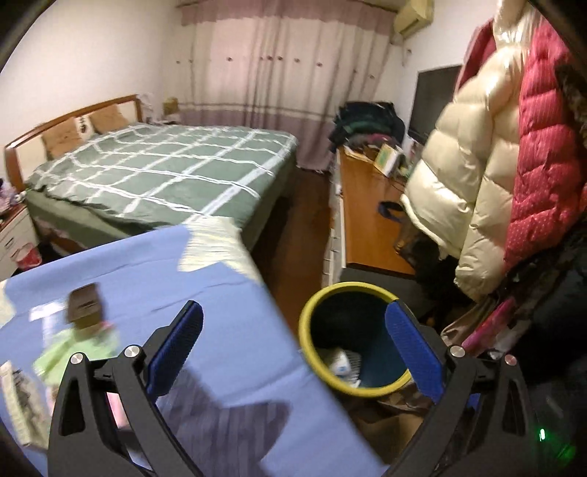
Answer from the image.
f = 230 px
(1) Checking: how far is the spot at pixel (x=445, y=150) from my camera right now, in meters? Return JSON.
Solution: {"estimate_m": 0.36}
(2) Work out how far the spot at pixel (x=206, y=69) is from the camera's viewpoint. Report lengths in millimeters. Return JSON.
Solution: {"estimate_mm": 2299}
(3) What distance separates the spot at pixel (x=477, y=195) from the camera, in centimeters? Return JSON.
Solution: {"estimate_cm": 30}
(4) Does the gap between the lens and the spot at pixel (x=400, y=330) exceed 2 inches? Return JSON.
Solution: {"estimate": true}
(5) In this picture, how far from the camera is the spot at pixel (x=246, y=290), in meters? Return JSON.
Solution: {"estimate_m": 0.34}
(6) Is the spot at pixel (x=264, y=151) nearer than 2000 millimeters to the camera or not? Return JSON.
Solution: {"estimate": true}
